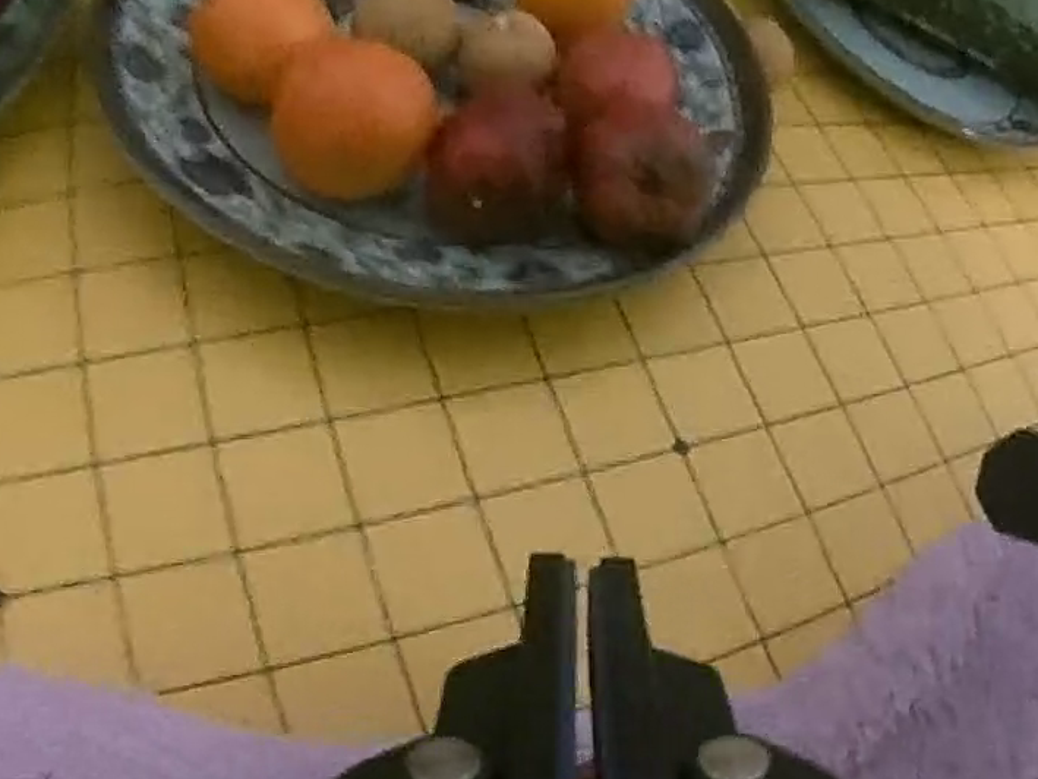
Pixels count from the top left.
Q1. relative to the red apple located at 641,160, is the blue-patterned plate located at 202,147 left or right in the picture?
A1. Left.

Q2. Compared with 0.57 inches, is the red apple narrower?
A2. Nope.

